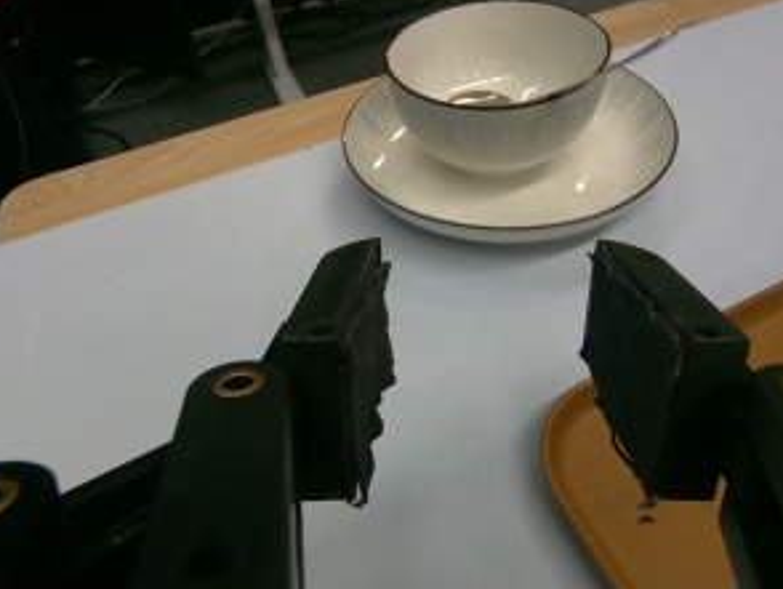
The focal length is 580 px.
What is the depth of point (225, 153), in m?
0.410
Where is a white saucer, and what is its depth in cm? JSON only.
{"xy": [549, 203], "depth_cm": 31.0}
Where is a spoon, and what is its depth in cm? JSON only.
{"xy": [656, 43], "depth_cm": 43.6}
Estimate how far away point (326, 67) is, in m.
1.771
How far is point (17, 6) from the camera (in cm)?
146.3
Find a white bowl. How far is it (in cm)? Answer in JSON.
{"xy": [523, 49], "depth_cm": 33.6}
